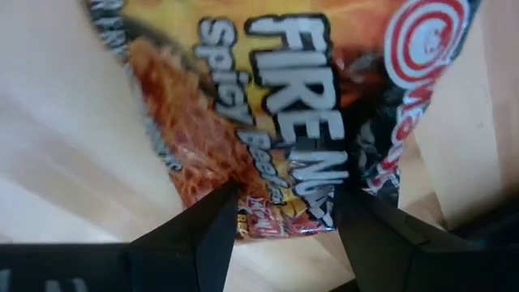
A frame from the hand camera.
the red-black Maruchan packet seen at (276, 105) lateral position vs fingertips = 6 millimetres to the left
the red-black Maruchan packet seen at (276, 105) vertical alignment error from the tool axis, hand camera = 40 millimetres up
the red-black Maruchan packet seen at (276, 105) range from camera = 76 millimetres
